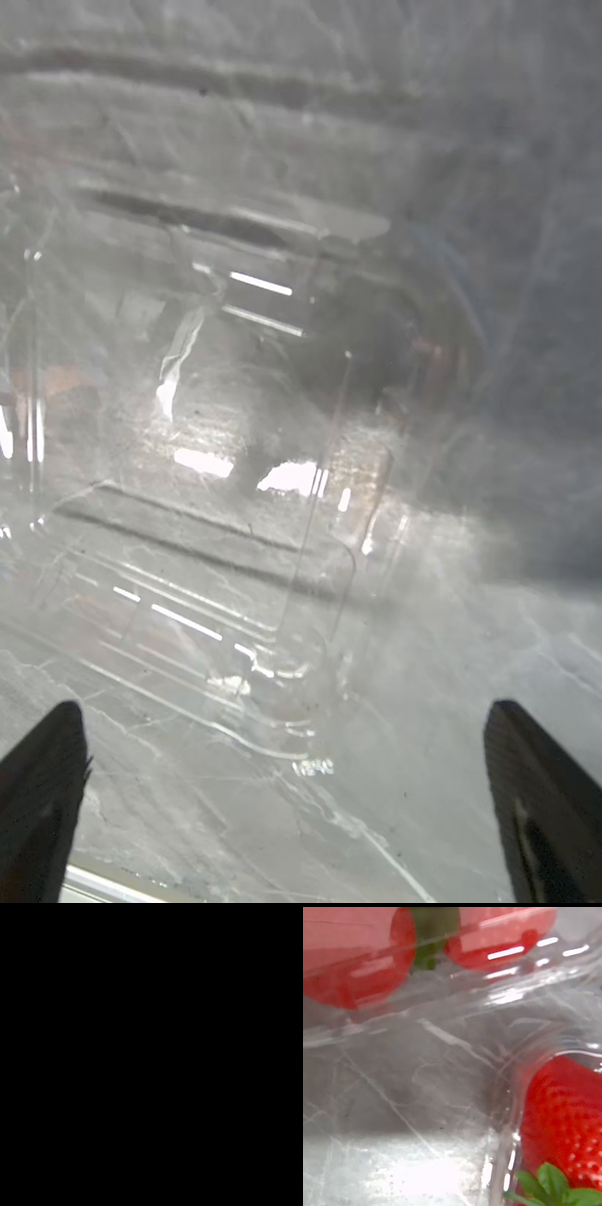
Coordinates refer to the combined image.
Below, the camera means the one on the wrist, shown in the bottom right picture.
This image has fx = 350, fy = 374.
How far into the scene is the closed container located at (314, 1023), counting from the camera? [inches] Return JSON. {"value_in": 4.7}
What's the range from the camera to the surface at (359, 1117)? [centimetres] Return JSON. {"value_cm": 12.6}
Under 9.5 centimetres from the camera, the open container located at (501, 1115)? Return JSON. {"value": false}
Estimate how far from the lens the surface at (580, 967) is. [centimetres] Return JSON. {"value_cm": 12.3}
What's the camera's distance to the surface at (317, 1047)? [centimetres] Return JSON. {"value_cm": 12.0}
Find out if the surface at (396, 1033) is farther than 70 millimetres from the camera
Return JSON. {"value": true}
